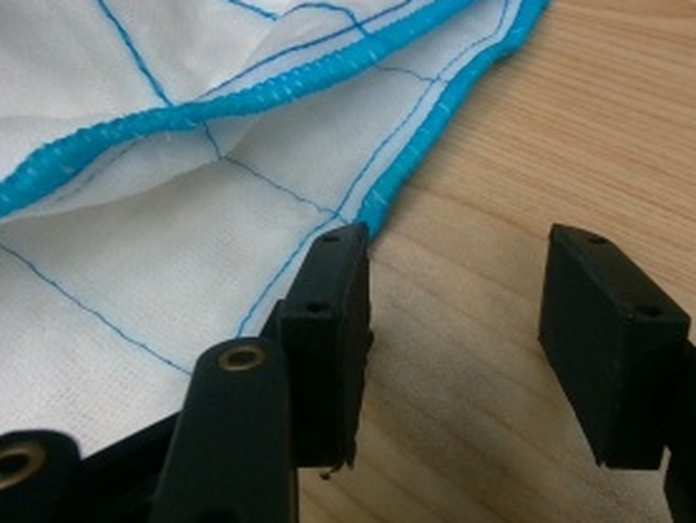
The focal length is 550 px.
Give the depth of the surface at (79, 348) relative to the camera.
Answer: It's about 12.2 cm away.
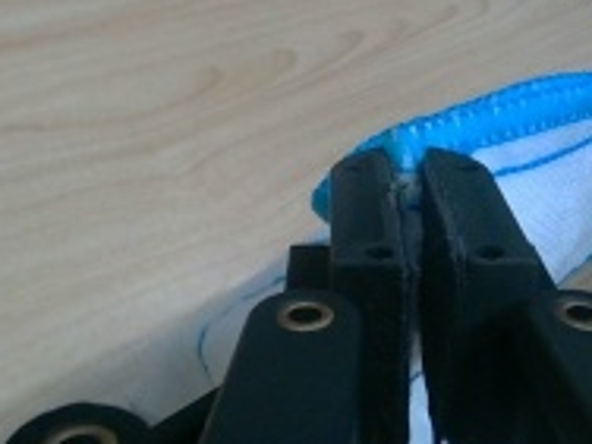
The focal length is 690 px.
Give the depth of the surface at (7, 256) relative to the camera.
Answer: It's about 21.3 cm away.
